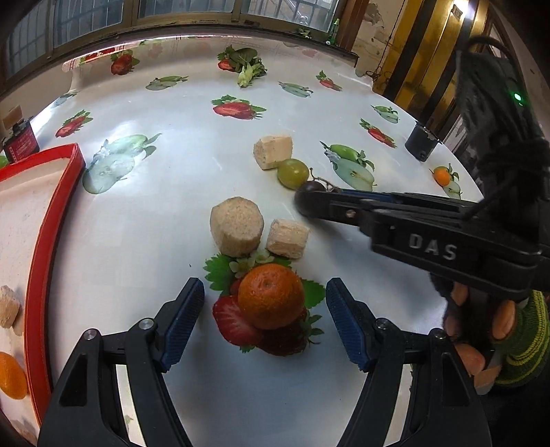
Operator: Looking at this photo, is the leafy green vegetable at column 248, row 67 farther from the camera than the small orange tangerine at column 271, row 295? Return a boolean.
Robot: True
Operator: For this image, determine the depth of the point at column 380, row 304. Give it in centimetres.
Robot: 14.2 centimetres
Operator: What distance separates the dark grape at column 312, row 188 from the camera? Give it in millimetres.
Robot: 149 millimetres
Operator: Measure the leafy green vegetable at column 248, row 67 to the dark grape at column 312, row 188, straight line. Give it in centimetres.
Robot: 35.2 centimetres
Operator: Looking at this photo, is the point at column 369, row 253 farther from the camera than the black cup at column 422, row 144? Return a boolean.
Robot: False
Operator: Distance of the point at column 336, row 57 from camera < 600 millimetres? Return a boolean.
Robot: False
